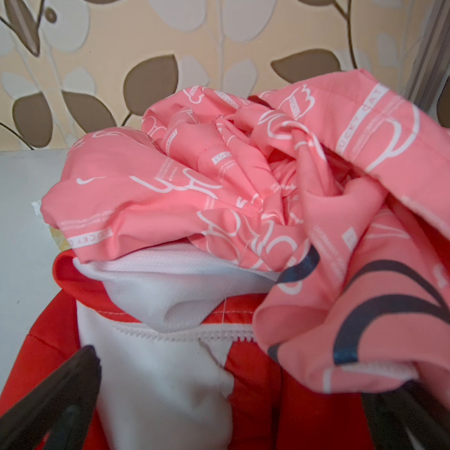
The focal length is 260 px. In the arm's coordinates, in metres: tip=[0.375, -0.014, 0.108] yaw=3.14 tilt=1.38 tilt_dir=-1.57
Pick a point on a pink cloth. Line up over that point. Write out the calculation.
Pink cloth: at (352, 182)
Spot straight below the gripper: (228, 443)
Error right in the image: about 0.053 m
Error up in the image: about 0.045 m
Image right, in the arm's axes = (cos(yaw), sin(yaw)) = (cos(3.14), sin(3.14)) = (-1.000, 0.002)
Image up, in the arm's axes = (-sin(yaw), cos(yaw)) = (-0.002, -1.000)
Move = error right * image right + error up * image up = 0.053 * (-1.000, 0.002) + 0.045 * (-0.002, -1.000) = (-0.053, -0.045) m
Goal = tip + move = (0.375, -0.014) + (-0.053, -0.045) = (0.322, -0.059) m
Distance to move = sqrt((-0.053)^2 + (-0.045)^2) = 0.070 m
Lined up before the move (within 0.02 m)? 0.070 >= 0.02, so no
